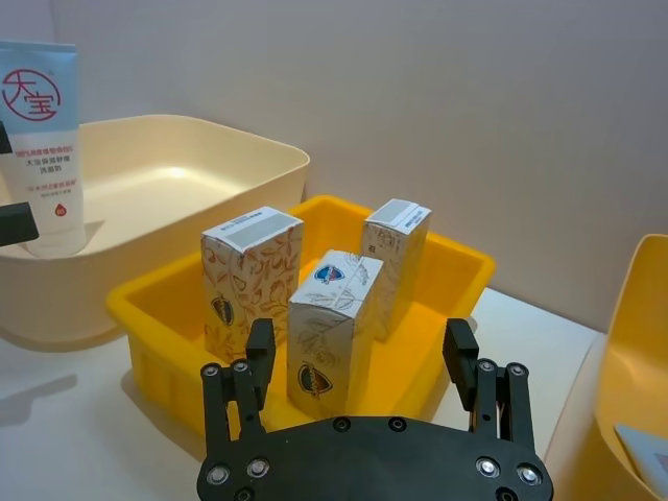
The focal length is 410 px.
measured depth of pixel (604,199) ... 36.6 centimeters
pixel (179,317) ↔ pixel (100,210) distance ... 25.9 centimeters
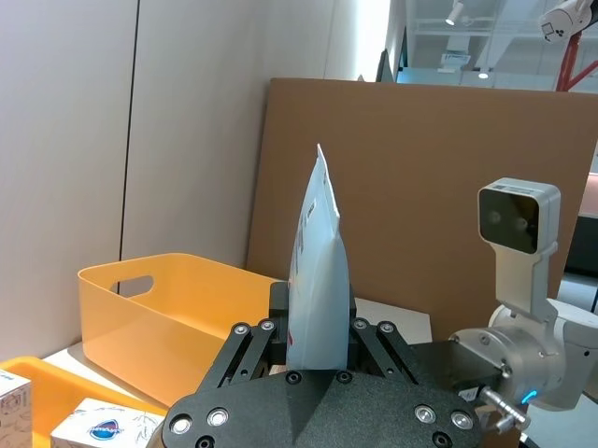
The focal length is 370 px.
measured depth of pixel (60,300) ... 48.4 centimeters
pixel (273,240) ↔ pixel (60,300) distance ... 56.5 centimeters
